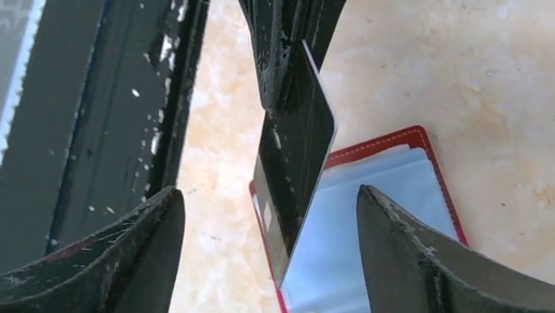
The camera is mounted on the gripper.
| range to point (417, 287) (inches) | 3.3 |
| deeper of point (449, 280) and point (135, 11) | point (135, 11) |
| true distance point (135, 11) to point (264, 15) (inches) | 8.5 |
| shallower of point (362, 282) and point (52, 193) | point (362, 282) |
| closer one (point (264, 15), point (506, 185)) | point (264, 15) |
